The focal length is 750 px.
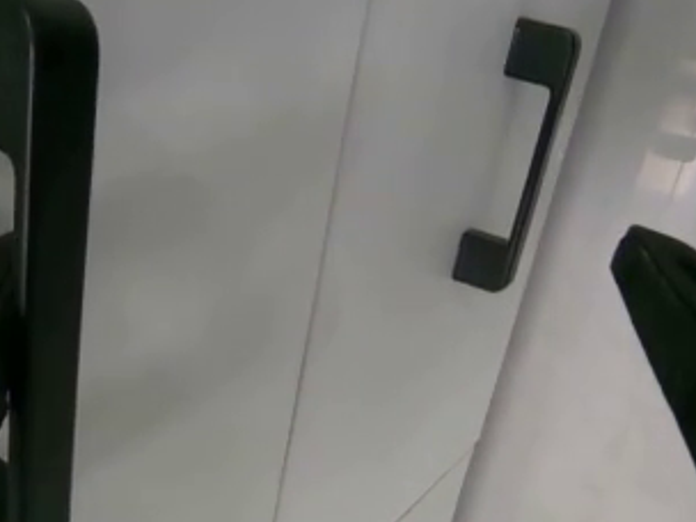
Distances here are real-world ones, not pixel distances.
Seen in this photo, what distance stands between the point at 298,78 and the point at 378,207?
0.068 metres

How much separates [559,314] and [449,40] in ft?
0.952

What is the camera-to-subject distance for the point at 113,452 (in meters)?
0.166

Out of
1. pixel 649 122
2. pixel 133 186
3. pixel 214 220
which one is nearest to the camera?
pixel 133 186

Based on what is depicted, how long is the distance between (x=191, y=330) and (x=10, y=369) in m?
0.078

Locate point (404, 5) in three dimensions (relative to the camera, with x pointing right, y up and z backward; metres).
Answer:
(0.015, 0.070, -0.213)

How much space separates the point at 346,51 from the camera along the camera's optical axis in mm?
195

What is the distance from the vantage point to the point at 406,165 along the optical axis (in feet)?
0.811

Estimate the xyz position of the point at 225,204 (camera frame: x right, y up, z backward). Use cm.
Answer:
(-2.9, 1.3, -17.2)

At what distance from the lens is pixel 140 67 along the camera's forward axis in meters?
0.136

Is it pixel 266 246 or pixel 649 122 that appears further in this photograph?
pixel 649 122

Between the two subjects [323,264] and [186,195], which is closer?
[186,195]

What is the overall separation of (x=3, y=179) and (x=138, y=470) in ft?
0.294

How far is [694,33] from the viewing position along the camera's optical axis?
42.7 cm

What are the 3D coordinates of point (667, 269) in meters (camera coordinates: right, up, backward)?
(0.048, -0.002, -0.117)

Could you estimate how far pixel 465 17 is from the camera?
24.9cm

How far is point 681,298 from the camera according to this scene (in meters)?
0.111

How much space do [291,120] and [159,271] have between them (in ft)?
0.168

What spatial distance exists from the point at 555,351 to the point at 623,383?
0.046m

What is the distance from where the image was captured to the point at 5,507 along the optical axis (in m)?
0.106

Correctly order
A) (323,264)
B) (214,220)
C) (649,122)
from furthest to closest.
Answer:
(649,122) → (323,264) → (214,220)

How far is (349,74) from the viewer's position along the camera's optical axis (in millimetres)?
200

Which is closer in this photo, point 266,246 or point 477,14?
point 266,246
